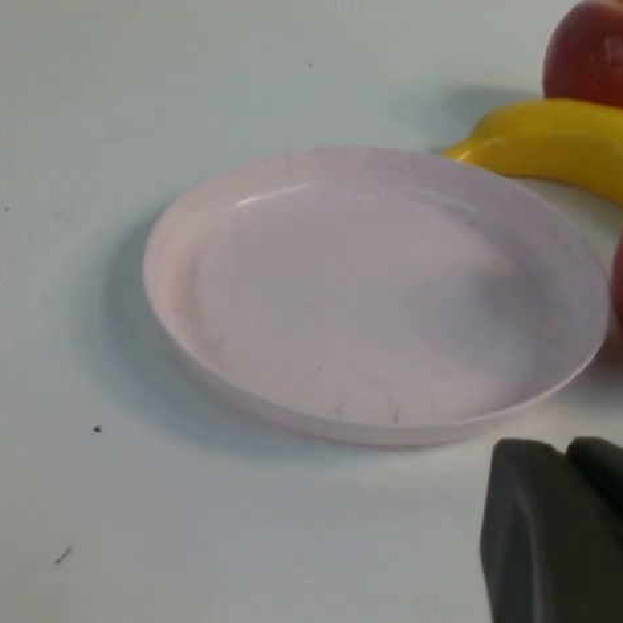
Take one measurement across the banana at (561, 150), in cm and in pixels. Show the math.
Physical size ≈ 3.8 cm
Opposite edges: (553, 180), (575, 101)
Apparent size = √((575 − 553)² + (180 − 101)²) = 82 px
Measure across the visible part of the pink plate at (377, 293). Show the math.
Physical size ≈ 18.0 cm
Opposite edges: (142, 271), (608, 321)
Apparent size = √((608 − 142)² + (321 − 271)²) = 469 px
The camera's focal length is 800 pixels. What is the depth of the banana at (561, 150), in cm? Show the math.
Distance = focal length × physical size ÷ apparent size = 800 × 3.8 ÷ 82 = 37.1 cm
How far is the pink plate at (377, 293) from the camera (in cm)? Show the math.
Distance = focal length × physical size ÷ apparent size = 800 × 18.0 ÷ 469 = 30.7 cm
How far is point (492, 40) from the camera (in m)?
0.546
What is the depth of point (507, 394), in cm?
29.4
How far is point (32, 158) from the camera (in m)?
0.412
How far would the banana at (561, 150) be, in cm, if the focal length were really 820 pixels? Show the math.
Distance = focal length × physical size ÷ apparent size = 820 × 3.8 ÷ 82 = 38.0 cm
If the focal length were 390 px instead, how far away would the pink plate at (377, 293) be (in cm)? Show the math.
Distance = focal length × physical size ÷ apparent size = 390 × 18.0 ÷ 469 = 15.0 cm
